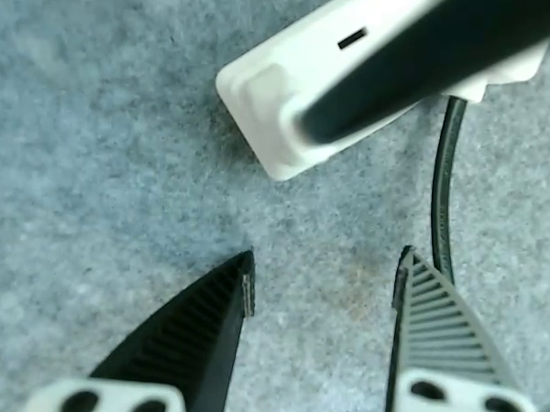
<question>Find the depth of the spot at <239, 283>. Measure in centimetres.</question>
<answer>10.7 centimetres</answer>
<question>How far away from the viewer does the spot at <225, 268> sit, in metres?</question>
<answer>0.111 metres</answer>
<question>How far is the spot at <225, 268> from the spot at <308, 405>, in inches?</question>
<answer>2.3 inches</answer>
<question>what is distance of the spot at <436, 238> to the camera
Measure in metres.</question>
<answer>0.126 metres</answer>
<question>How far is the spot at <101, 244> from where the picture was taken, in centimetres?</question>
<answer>11.1 centimetres</answer>
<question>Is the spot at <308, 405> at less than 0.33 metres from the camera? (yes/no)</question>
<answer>Yes</answer>
